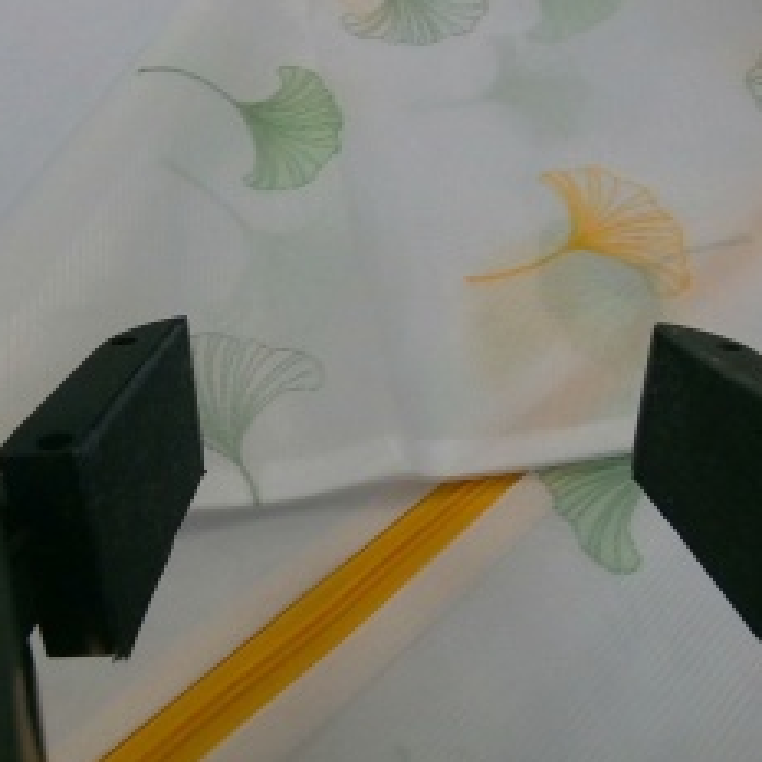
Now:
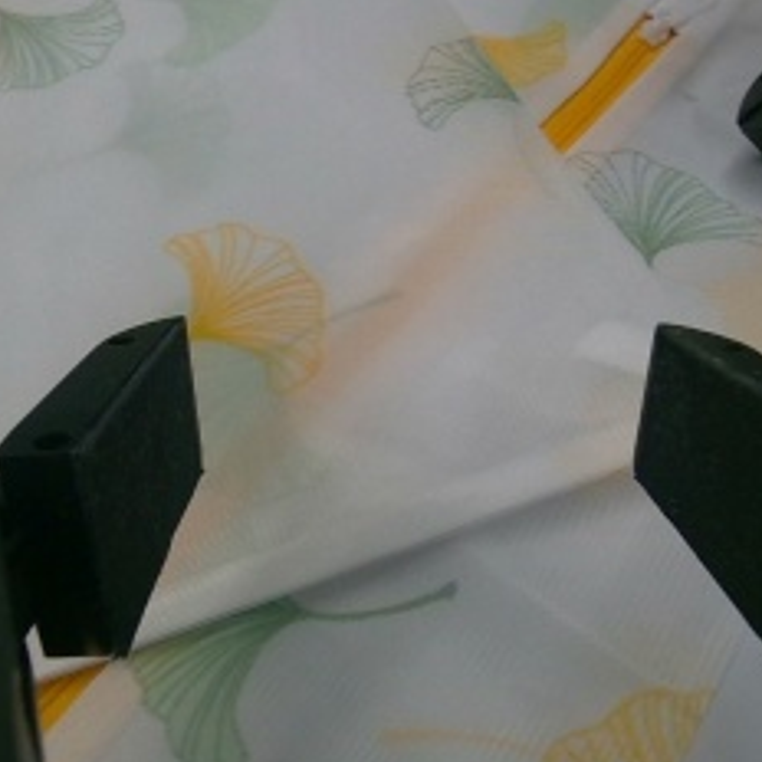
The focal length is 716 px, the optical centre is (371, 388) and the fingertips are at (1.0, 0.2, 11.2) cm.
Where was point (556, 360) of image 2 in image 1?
out of view
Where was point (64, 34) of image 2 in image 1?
[439, 6]
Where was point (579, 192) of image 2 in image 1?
out of view
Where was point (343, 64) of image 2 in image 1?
[685, 55]
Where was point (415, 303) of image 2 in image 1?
out of view
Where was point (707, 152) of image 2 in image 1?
out of view
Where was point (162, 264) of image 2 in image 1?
[540, 191]
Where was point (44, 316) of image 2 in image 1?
[451, 215]
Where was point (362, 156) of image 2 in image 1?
[709, 129]
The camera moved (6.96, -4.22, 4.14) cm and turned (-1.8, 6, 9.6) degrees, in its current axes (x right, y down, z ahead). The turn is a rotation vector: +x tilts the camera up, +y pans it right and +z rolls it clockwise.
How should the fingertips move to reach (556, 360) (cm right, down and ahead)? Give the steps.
Match in image 1: out of view, so can't triangulate
Depth by eye ≈ 15.8 cm
Right of the camera = (x − centre x) × depth ÷ focal length = (556 − 371) × 15.8 ÷ 716 = 4.1 cm
Down from the camera = (y − centre y) × depth ÷ focal length = (360 − 388) × 15.8 ÷ 716 = -0.6 cm
From the fingertips = (right, down, depth) − fingertips = (4.1, -0.6, 15.8) − (1.0, 0.2, 11.2) = (3.1, -0.8, 4.6) cm
Between the fingers? no
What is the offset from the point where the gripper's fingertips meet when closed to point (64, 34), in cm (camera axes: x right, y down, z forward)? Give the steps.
Match in image 1: (439, 6)
Lens distortion: small
Corrected for the turn = (439, 6) rotated by (1.8, -6, -9.6) degrees = (297, -23)
Parallax in x = 297 − 64 = 233 px
Pixels from centre = 297 − 371 = -74 px
Depth = (focal length × move right − pixels from centre × move ahead) ÷ parallax = (716 × 6.96 − (-74) × 4.14) ÷ 233 = (4983.36 − (-306.36)) ÷ 233 = 5289.72 ÷ 233 = 22.7 cm
Right of the camera ≈ -9.9 cm
Down from the camera ≈ -11.3 cm
From the fingertips = (right, down, depth) − fingertips = (-9.9, -11.3, 22.7) − (1.0, 0.2, 11.2) = (-10.9, -11.5, 11.5) cm
Between the fingers? no
